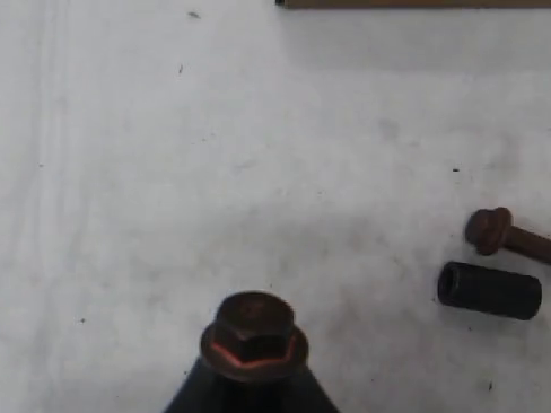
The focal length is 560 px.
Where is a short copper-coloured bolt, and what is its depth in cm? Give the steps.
Pixel: (253, 343)
Edge pixels: (202, 336), (304, 336)
Size in pixels = 304 - 202 = 102 px
Real size ≈ 1.9 cm
Distance = focal length × real size / size in pixels = 560 × 1.9 / 102 = 10.4 cm
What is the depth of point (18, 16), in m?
0.232
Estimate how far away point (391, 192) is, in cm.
23.3
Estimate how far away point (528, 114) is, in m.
0.240
